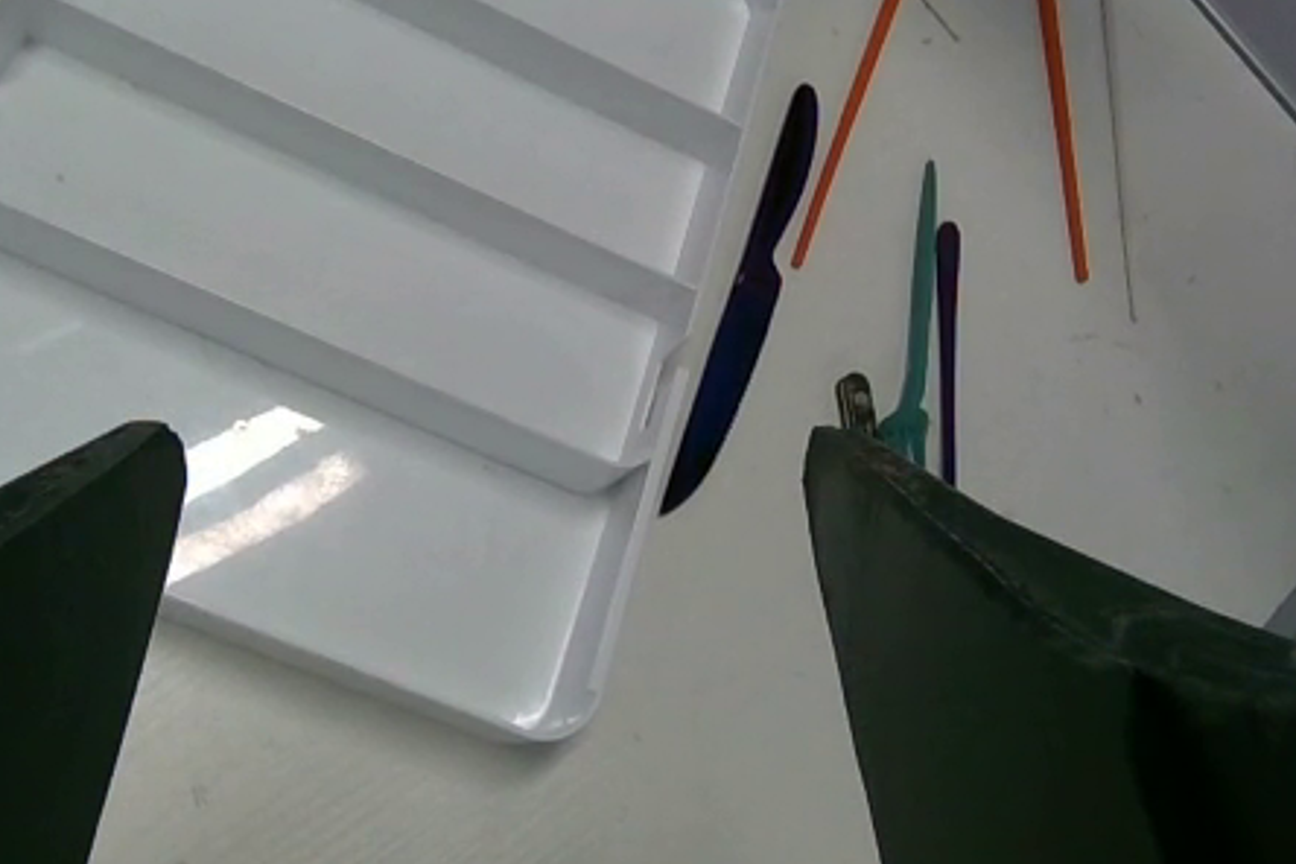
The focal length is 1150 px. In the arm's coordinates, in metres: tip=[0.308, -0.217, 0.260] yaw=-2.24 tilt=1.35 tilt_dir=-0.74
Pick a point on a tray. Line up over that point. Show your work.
Tray: at (328, 167)
Going straight down, the gripper lands at: (269, 699)
Offset right in the image ≈ 0.000 m
Offset up in the image ≈ 0.189 m
Image right, in the arm's axes = (cos(yaw), sin(yaw)) = (cos(-2.24), sin(-2.24)) = (-0.620, -0.784)
Image up, in the arm's axes = (-sin(yaw), cos(yaw)) = (0.784, -0.620)
Move = offset right * image right + offset up * image up = 0.000 * (-0.620, -0.784) + 0.189 * (0.784, -0.620) = (0.148, -0.117) m
New position = tip + move = (0.308, -0.217) + (0.148, -0.117) = (0.456, -0.334) m
Length of the move = sqrt(0.148^2 + (-0.117)^2) = 0.189 m
Lined up before the move (within 0.02 m)? 0.189 >= 0.02, so no
